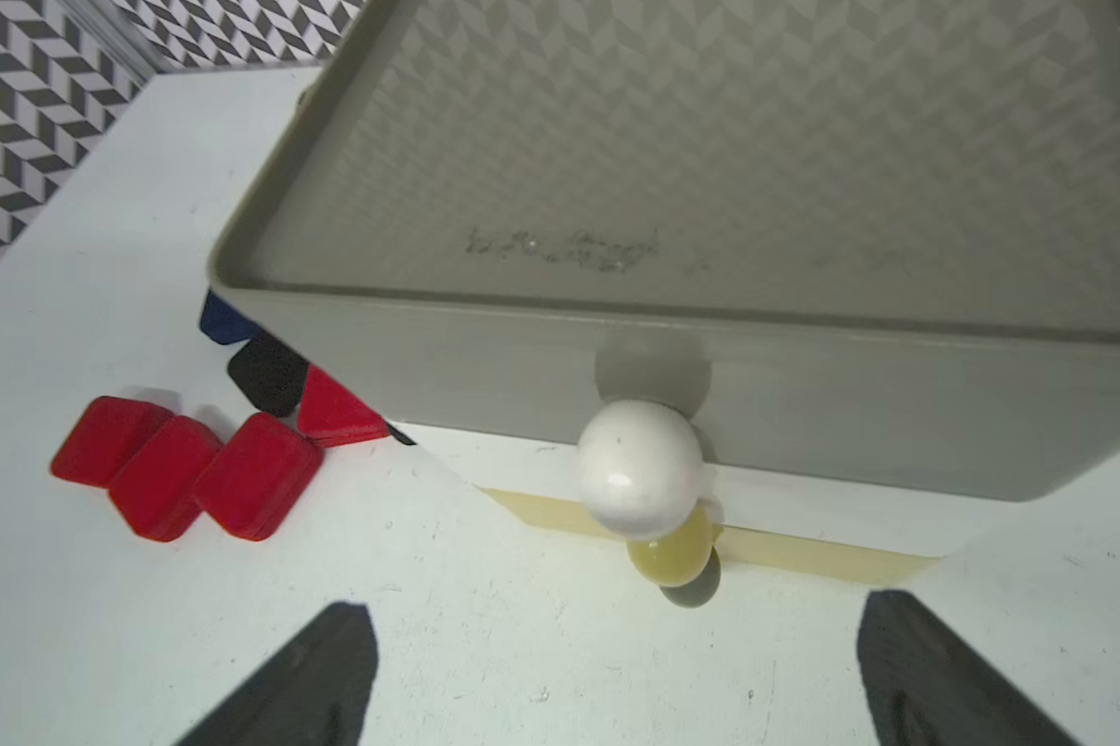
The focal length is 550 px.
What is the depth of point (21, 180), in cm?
53.8
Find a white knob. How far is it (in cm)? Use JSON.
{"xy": [642, 467], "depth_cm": 11.5}
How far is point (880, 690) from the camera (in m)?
0.086
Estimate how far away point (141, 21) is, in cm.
58.9
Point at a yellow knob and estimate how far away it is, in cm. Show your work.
Pixel: (671, 554)
Edge pixels: (639, 572), (717, 530)
Apparent size = sqrt((717 - 639)**2 + (572 - 530)**2) = 89 px
True size ~ 3.0 cm
Depth = focal length * true size / apparent size = 550 * 3.0 / 89 = 18.5 cm
